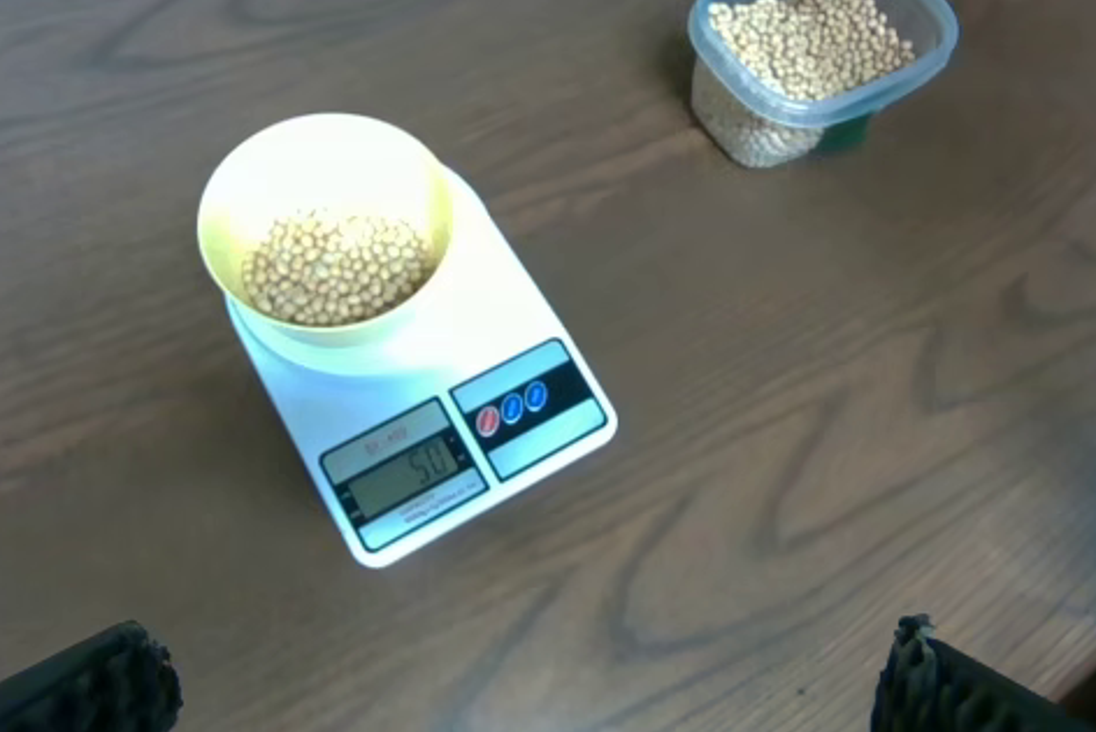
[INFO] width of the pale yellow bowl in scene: 116 mm
